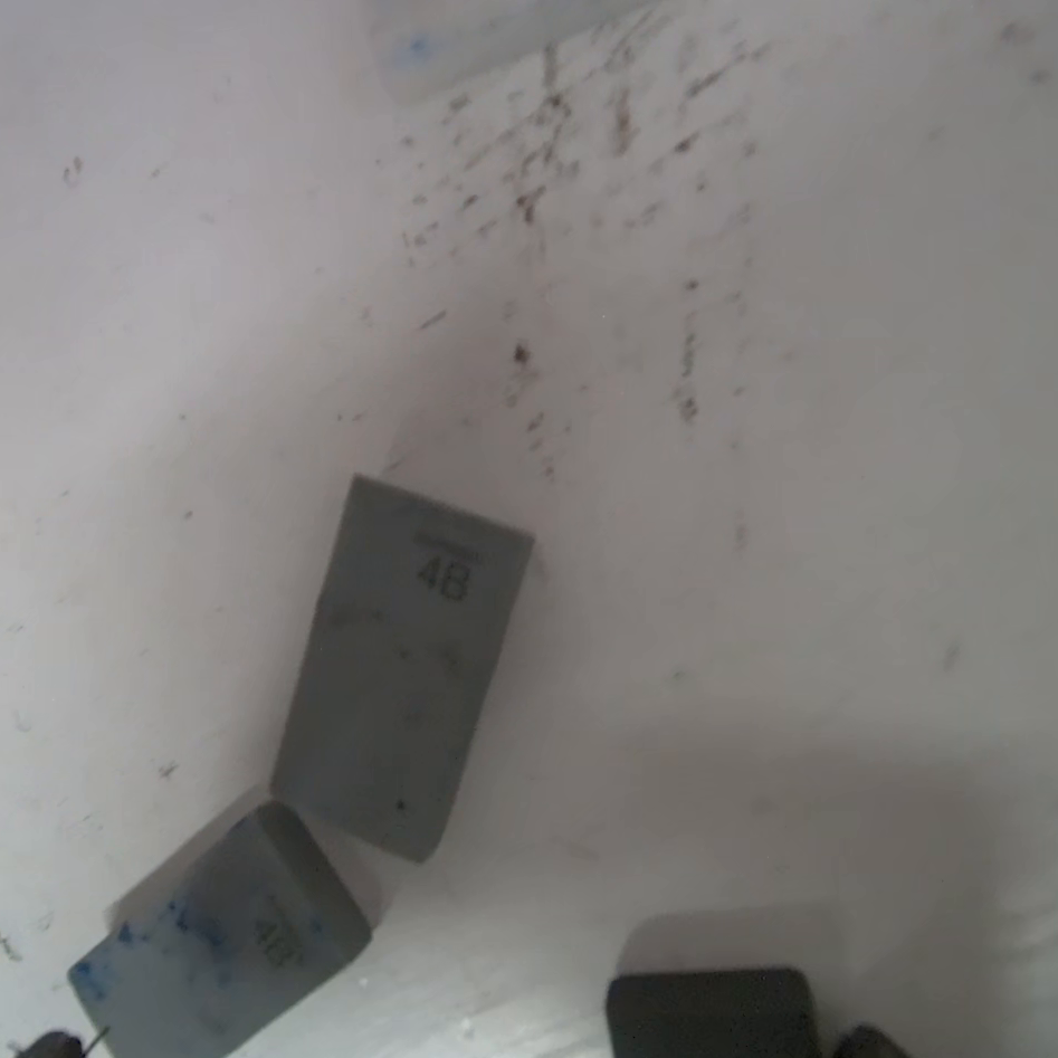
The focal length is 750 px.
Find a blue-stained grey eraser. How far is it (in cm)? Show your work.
Pixel: (191, 978)
Edge pixels: (169, 893), (268, 1023)
Apparent size = sqrt((268 - 169)**2 + (1023 - 893)**2) = 163 px
Physical size ~ 2.3 cm
Distance = focal length * physical size / apparent size = 750 * 2.3 / 163 = 10.6 cm
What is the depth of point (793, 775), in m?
0.097
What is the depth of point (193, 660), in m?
0.120
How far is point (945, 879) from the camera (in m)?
0.094
